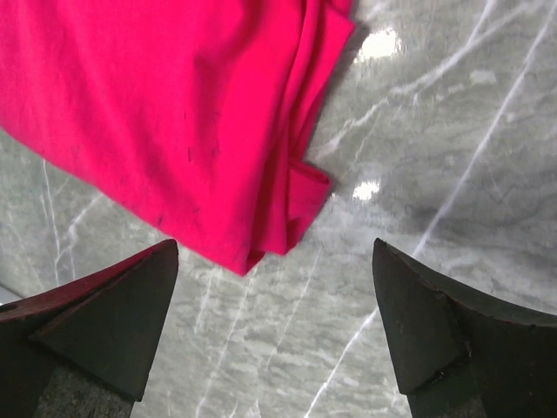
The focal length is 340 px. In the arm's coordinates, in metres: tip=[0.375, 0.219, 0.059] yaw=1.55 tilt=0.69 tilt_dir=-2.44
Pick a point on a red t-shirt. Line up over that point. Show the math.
Red t-shirt: pixel (180, 104)
Where the gripper would land: (309, 219)
Gap right in the image ≈ -0.055 m
Gap up in the image ≈ 0.058 m
Image right, in the arm's axes = (cos(yaw), sin(yaw)) = (cos(1.55), sin(1.55)) = (0.021, 1.000)
Image up, in the arm's axes = (-sin(yaw), cos(yaw)) = (-1.000, 0.021)
Move = gap right · image right + gap up · image up = -0.055 · (0.021, 1.000) + 0.058 · (-1.000, 0.021) = (-0.059, -0.054) m
Goal = tip + move = (0.375, 0.219) + (-0.059, -0.054) = (0.316, 0.165) m
Distance to move = √((-0.059)² + (-0.054)²) = 0.080 m
Already lined up (within 0.02 m)? 0.080 ≥ 0.02, so no
